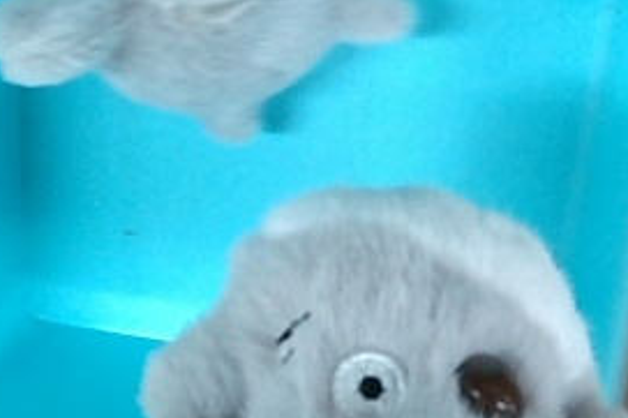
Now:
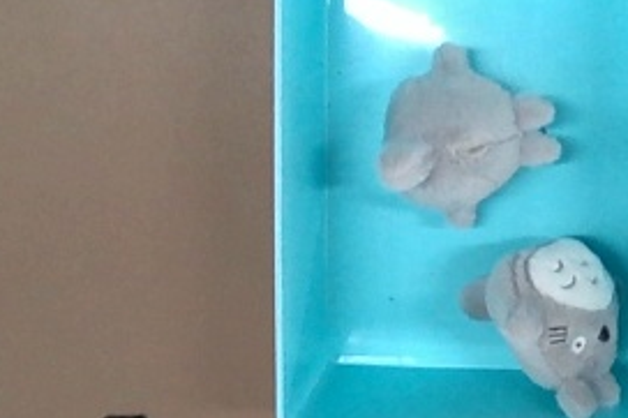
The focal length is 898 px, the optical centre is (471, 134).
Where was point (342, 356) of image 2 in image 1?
[51, 312]
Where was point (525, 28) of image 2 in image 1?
out of view
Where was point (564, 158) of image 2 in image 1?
[430, 29]
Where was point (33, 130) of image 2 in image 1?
out of view
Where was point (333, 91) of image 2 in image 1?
out of view
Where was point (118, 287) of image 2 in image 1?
out of view
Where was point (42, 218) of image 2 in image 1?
out of view
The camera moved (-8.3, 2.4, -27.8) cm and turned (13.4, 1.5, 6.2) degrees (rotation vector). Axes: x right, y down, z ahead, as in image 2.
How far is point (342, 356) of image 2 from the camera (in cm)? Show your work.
Same point in image 1: (51, 312)
Lens distortion: small
Without the rotation = (51, 312) rotated by (-13.4, -1.5, -6.2) degrees = (20, 601)
Shift in x = 20 − 342 = -322 px
Pixels from centre = 20 − 471 = -451 px
Depth = (focal length × move right − pixels from centre × move ahead) / shift = (898 × (-8.3) − (-451) × (-27.8)) / (-322) = (-7453.4 − 12537.8) / (-322) = -19991.2 / (-322) = 62.1 cm
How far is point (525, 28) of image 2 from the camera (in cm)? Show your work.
Same point in image 1: out of view, so can't triangulate
Estimated depth ≈ 59.6 cm
